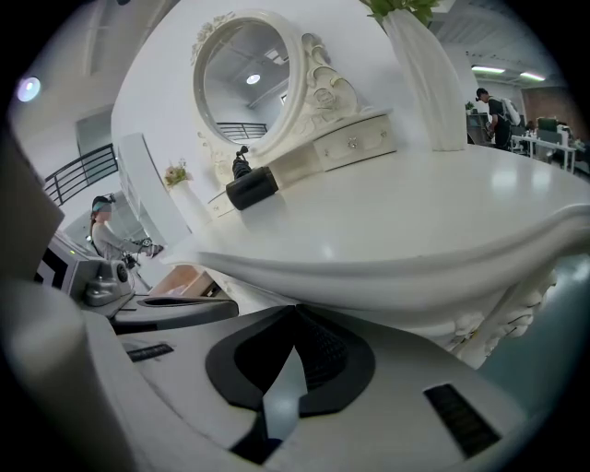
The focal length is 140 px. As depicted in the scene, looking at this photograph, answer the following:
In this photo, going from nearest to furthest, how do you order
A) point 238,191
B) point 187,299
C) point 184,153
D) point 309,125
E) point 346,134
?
point 187,299 < point 346,134 < point 238,191 < point 309,125 < point 184,153

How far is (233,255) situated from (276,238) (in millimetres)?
35

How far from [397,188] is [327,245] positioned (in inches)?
3.32

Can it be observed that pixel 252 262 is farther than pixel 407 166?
No

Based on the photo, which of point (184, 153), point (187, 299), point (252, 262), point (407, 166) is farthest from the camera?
point (184, 153)

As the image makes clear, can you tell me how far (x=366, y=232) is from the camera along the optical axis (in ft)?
0.23

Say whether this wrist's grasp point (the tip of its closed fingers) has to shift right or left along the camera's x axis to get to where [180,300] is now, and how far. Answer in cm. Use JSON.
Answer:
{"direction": "left", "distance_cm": 9.9}

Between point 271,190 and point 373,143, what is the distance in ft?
0.80

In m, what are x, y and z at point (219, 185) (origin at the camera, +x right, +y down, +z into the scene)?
(-0.387, -0.256, 0.642)

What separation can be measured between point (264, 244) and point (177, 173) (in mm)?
681

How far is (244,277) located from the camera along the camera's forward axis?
8.9 centimetres

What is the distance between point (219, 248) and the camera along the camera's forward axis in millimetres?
135

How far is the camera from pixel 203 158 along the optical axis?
57.7cm

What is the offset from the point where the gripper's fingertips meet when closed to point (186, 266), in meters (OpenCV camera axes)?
(-0.409, 0.067, 0.342)

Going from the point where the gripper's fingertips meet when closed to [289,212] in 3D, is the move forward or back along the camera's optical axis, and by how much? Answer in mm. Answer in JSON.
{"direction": "forward", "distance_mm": 35}

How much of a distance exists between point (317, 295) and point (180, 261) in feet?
1.05

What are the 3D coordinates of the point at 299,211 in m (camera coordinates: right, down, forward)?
(0.004, -0.024, 0.135)

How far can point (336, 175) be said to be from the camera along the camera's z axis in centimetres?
22.0

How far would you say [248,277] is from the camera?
86mm

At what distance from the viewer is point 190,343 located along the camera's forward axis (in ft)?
0.15

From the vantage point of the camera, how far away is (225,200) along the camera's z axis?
0.51m

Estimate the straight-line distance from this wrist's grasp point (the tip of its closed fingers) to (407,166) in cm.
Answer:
19.5

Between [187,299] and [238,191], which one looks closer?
[187,299]

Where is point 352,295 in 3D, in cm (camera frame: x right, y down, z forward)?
(2.1, 2.2, 4.6)

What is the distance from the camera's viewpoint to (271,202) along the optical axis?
240mm

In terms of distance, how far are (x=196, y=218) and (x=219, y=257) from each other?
0.61 meters

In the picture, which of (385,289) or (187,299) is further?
(187,299)
